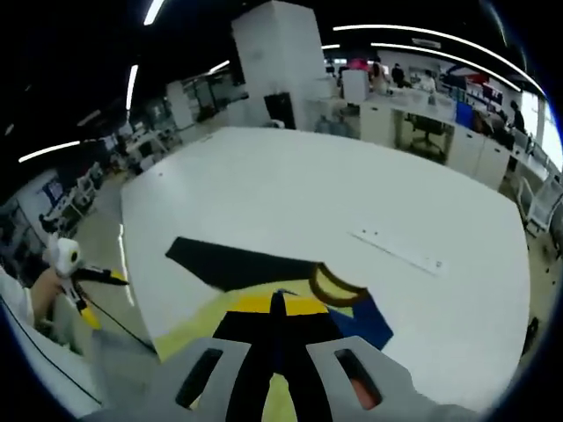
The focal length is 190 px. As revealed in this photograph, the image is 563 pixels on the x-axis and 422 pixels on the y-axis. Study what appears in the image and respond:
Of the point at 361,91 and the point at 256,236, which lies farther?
the point at 361,91

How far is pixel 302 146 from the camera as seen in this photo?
94.3cm

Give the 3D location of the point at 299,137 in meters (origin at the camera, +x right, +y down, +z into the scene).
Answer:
(0.128, -0.444, 1.058)

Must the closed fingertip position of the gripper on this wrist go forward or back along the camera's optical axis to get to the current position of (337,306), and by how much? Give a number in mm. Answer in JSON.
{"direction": "forward", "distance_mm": 198}

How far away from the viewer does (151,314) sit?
1.188 feet

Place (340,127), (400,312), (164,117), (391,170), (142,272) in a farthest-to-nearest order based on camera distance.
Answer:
1. (164,117)
2. (340,127)
3. (391,170)
4. (142,272)
5. (400,312)

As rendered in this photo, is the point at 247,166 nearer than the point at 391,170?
No

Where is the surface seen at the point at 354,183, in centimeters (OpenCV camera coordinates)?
(26.9, -10.0, 62.1)

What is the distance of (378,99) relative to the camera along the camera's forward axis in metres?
1.819

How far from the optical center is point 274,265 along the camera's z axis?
434 millimetres

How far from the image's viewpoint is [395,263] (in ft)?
1.195

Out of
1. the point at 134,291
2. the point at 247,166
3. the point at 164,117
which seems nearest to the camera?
the point at 134,291

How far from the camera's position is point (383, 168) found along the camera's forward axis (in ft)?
2.167

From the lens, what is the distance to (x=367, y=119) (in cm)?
187.1

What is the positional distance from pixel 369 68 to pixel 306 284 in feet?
16.513

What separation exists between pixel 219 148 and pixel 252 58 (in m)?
2.381

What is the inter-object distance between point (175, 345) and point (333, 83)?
2852 millimetres

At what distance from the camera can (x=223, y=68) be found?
4397 mm

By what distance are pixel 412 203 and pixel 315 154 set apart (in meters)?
0.503

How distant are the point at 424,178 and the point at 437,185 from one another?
0.213 ft

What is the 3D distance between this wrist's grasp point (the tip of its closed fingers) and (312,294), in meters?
0.264

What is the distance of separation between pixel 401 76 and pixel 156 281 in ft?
23.329

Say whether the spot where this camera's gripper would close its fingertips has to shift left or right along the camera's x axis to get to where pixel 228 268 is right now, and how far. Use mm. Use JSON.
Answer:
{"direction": "left", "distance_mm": 139}

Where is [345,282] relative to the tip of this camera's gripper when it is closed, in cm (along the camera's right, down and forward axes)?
(13.2, 9.8, 23.4)

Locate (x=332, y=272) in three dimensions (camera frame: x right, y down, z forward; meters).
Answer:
(0.121, 0.137, 0.392)

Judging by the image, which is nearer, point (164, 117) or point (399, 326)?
point (399, 326)

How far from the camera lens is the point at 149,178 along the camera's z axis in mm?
1160
